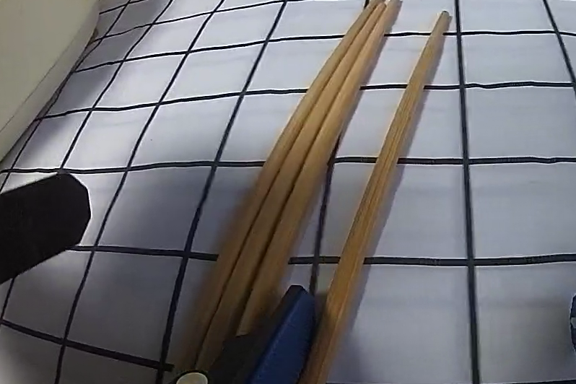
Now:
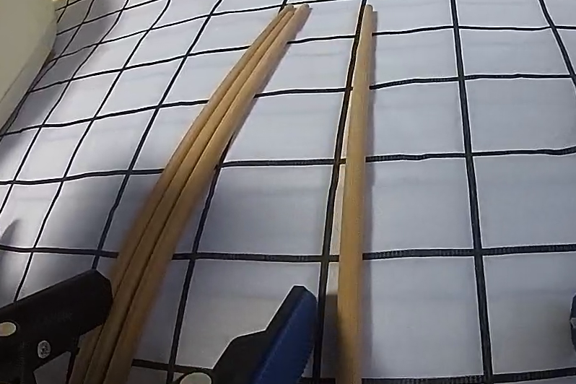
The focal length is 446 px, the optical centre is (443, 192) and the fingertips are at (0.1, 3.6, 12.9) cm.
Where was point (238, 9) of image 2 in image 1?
out of view
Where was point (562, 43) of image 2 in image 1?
out of view
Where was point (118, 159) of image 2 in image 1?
[198, 149]
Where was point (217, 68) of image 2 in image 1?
[307, 56]
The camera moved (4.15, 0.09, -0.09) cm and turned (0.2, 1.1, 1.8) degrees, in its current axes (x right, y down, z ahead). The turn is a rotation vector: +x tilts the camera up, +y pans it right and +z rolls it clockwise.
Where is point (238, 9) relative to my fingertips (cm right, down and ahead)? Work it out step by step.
Match in image 1: out of view, so can't triangulate
Estimated depth ≈ 22.4 cm
Right of the camera ≈ -12.0 cm
Down from the camera ≈ -10.7 cm
Offset = (right, down, depth) - fingertips = (-12.0, -10.7, 22.4) - (0.1, 3.6, 12.9) = (-12.1, -14.3, 9.5) cm
Between the fingers? no
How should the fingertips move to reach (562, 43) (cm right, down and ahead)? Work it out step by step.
Match in image 1: out of view, so can't triangulate
Estimated depth ≈ 19.3 cm
Right of the camera ≈ 5.5 cm
Down from the camera ≈ -6.9 cm
Offset = (right, down, depth) - fingertips = (5.5, -6.9, 19.3) - (0.1, 3.6, 12.9) = (5.4, -10.5, 6.4) cm
Between the fingers? no
